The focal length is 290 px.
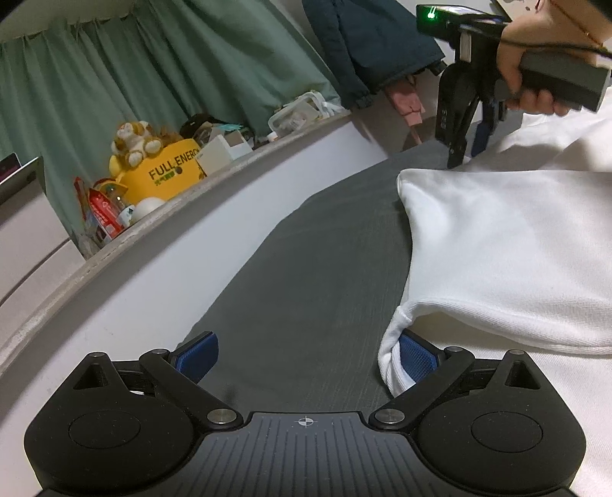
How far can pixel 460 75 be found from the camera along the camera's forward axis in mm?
168

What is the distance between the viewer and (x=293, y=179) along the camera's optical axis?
67.5 centimetres

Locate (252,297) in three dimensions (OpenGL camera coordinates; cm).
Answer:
(-6.3, -3.7, -33.7)

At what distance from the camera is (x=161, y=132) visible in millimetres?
874

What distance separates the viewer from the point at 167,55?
111.3 cm

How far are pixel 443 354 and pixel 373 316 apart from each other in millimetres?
89

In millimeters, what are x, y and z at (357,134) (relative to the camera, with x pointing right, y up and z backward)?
(241, 608, -1208)

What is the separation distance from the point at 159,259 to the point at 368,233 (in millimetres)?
279

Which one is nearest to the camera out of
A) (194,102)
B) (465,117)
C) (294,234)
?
(465,117)

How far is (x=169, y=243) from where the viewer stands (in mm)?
382

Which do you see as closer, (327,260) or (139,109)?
(327,260)

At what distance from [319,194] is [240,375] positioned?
476 millimetres

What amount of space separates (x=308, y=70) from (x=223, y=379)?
1.248 m

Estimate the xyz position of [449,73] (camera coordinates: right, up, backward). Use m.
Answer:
(0.117, 0.157, -0.173)

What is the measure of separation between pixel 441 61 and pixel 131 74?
159.2 cm

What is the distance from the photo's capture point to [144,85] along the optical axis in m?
1.086

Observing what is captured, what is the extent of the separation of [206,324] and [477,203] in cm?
33.1

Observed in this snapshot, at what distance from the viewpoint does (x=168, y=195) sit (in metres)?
0.825

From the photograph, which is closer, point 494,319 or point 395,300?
point 494,319

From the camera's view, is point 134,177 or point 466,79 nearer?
point 466,79

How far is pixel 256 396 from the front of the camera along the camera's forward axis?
18.0cm

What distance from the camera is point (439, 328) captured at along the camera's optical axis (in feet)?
0.434

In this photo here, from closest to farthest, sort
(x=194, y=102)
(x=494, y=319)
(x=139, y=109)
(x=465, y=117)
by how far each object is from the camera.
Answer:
(x=494, y=319) < (x=465, y=117) < (x=139, y=109) < (x=194, y=102)
